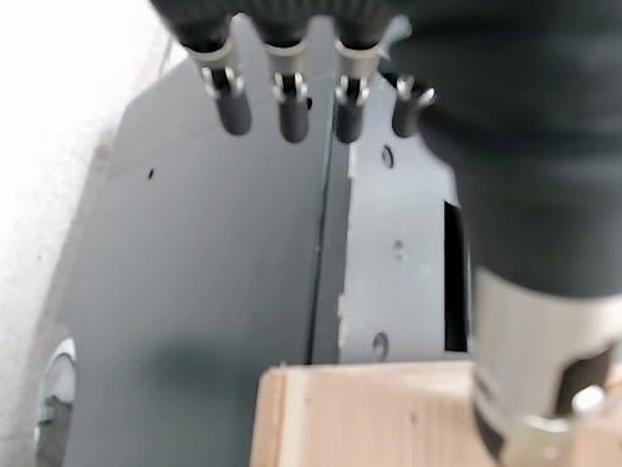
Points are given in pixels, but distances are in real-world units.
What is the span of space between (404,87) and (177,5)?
88mm

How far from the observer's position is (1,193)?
18.22 inches

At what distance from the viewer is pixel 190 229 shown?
0.272 m

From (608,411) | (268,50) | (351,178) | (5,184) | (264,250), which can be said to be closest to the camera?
(608,411)

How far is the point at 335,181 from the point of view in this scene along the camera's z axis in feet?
0.608

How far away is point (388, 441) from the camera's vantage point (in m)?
0.088

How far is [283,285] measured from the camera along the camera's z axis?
0.615 ft

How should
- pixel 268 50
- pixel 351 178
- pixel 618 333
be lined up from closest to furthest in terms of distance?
pixel 618 333 → pixel 268 50 → pixel 351 178

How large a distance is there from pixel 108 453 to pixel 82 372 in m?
0.092

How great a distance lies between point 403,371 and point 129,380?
0.210 m

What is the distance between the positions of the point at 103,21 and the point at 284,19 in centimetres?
63.7

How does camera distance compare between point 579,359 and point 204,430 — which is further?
point 204,430

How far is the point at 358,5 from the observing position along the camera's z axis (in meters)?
0.069

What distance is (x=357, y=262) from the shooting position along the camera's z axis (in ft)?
0.562

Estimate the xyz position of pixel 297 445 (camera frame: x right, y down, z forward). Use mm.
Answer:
(-4, 59, 108)

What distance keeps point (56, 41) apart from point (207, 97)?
1.139 feet

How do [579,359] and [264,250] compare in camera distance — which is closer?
[579,359]

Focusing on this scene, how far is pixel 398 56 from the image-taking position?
0.203ft

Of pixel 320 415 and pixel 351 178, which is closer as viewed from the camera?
pixel 320 415

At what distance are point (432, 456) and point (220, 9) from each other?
10.1cm

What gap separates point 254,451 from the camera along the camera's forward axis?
0.118m

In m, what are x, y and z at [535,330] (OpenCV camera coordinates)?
(0.036, 0.016, 0.060)

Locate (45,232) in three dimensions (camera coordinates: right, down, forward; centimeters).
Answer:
(-31.0, -0.1, 48.4)
